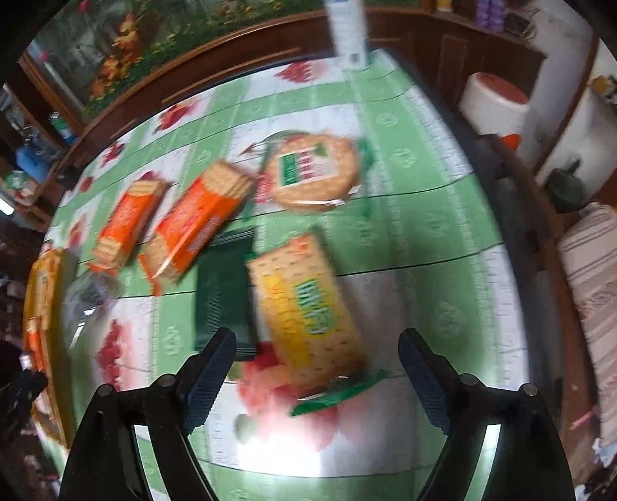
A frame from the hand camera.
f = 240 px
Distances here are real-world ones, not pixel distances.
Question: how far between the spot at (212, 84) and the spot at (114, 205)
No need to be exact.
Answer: They're about 0.25 m apart.

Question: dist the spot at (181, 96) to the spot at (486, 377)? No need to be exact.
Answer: Roughly 0.54 m.

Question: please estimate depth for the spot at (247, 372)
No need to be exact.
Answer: 0.14 m.

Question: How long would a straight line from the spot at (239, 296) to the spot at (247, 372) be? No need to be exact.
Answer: Somewhere around 0.05 m.

